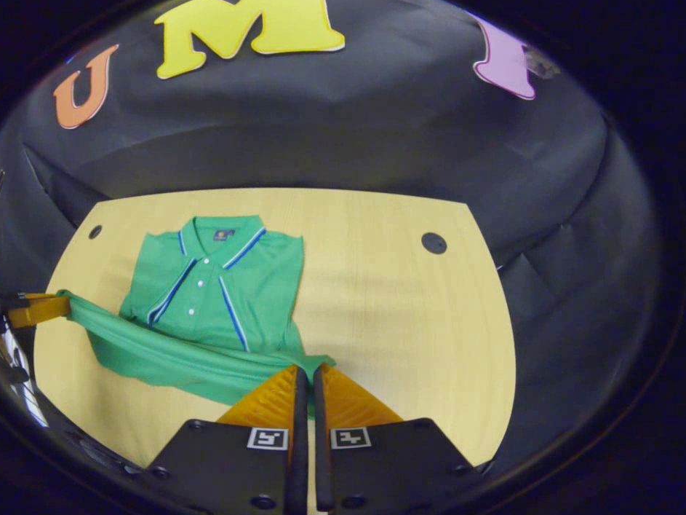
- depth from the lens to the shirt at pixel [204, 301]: 12.0 in
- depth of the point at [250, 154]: 15.9 in
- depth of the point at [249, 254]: 14.8 in
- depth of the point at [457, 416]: 9.4 in
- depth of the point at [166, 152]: 13.9 in
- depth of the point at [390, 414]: 3.1 in
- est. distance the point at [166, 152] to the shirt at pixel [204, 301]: 15.3 in
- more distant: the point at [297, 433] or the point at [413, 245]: The point at [413, 245]
